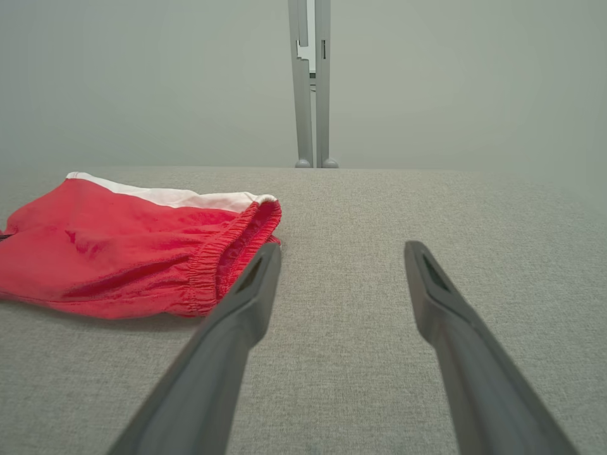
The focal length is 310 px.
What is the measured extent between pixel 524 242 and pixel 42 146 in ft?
3.473

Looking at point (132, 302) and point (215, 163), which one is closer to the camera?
point (132, 302)

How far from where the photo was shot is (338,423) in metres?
0.188

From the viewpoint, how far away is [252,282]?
0.299 ft

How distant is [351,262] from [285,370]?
0.376 feet

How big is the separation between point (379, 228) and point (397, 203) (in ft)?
0.203

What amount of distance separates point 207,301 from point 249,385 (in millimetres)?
62

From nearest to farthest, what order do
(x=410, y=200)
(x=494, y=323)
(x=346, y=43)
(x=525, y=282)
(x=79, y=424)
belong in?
(x=79, y=424), (x=494, y=323), (x=525, y=282), (x=410, y=200), (x=346, y=43)

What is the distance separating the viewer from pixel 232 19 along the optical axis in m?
0.628

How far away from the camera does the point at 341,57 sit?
2.143ft

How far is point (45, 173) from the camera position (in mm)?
481

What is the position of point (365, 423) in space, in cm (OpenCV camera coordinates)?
(3.8, 12.0, 18.6)

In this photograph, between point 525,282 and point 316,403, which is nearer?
point 316,403

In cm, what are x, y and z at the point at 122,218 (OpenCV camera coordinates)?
(-17.5, -0.9, 31.6)

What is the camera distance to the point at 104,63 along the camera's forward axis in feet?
2.279

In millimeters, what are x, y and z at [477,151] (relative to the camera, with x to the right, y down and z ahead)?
(429, -187, 730)

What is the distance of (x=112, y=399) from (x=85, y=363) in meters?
0.039

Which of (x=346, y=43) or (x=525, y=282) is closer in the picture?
(x=525, y=282)

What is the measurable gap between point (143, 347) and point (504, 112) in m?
0.801

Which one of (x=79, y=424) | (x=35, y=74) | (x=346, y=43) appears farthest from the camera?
(x=35, y=74)

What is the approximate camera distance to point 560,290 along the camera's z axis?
256 mm

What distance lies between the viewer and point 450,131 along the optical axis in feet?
2.330

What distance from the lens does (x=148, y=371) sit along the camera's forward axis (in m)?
0.217
